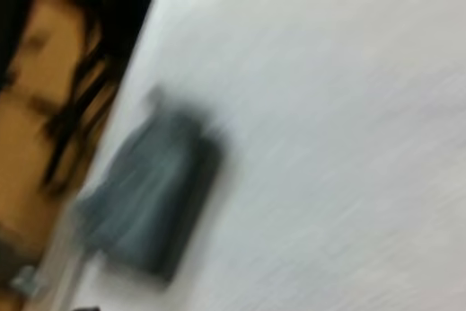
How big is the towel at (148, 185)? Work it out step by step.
True size ≈ 18.9 cm
Opposite edges: (117, 262), (184, 102)
Size in the image = √((184 − 117)² + (262 − 102)²) = 173 px
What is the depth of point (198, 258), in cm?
51.3
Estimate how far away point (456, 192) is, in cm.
35.8
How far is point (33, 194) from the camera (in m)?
2.580
